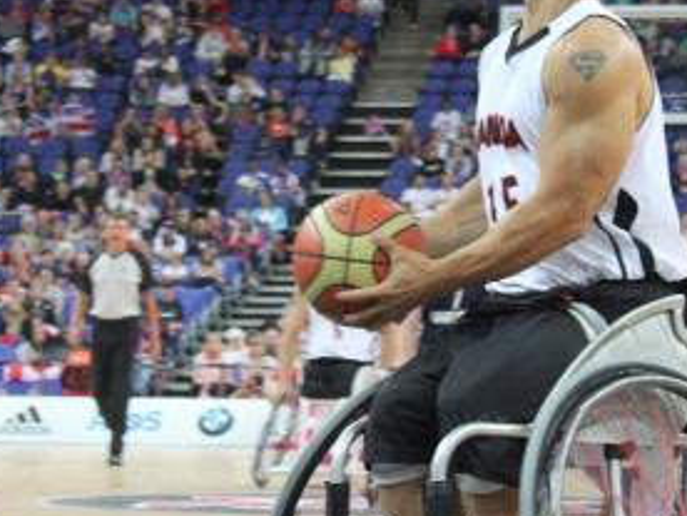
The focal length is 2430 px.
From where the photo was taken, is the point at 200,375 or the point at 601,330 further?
the point at 200,375

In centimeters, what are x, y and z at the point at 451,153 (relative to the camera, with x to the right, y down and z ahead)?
(109, -105, 2445)

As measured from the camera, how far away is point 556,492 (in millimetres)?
4472

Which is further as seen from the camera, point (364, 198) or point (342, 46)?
point (342, 46)

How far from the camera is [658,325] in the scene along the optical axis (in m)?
4.86

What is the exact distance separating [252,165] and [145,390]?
15.5 feet

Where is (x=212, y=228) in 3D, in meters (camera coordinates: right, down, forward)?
(-1.29, -0.29, 23.90)

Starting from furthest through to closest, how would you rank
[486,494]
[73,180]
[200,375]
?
[73,180], [200,375], [486,494]

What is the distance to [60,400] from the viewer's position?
20091mm

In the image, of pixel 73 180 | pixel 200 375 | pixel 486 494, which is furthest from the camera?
pixel 73 180

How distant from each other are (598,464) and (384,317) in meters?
0.52

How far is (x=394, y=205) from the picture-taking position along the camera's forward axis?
492 centimetres

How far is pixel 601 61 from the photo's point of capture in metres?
4.88

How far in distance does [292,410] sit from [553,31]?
403 inches

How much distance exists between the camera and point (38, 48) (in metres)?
28.2

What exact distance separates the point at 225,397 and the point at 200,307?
1766 mm

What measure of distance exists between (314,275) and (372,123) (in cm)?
2242

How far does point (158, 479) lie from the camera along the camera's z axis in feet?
50.0

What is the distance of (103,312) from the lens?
15910 mm

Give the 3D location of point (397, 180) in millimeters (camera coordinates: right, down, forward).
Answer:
(535, -771, 24281)

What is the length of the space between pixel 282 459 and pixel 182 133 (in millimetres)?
9873

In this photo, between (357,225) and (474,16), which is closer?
(357,225)

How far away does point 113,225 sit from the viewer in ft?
52.6
